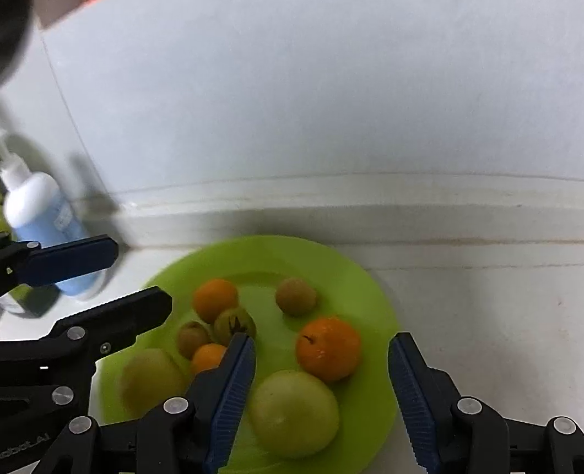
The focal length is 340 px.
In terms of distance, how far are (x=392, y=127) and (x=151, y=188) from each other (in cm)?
22.4

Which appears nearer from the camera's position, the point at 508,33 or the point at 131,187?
the point at 508,33

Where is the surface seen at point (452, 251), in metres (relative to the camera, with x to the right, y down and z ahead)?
(0.137, 0.012, 0.269)

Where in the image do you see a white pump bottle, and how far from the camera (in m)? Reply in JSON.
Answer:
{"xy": [36, 207], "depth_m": 0.227}

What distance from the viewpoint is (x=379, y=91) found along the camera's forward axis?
0.700 ft

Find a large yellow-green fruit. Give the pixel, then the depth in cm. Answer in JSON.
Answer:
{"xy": [295, 413], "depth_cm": 15.2}

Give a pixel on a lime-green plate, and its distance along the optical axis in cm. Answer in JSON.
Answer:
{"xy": [361, 289], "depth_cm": 23.5}

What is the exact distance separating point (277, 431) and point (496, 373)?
0.149m

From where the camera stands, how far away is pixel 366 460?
14.9cm

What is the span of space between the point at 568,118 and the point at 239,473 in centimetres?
33.9

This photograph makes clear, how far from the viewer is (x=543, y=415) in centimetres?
15.3

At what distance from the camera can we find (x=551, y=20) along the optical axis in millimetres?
142

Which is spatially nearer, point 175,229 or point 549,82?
point 549,82

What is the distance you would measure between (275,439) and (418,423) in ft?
0.340

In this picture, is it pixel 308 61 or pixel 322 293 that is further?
pixel 322 293

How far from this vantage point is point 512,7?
14.7 cm

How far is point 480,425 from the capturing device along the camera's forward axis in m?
0.062

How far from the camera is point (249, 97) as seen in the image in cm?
23.1

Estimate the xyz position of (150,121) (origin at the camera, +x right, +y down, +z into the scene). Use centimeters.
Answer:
(-11.8, -9.6, 25.4)

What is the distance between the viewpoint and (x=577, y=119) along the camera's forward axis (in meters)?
0.184
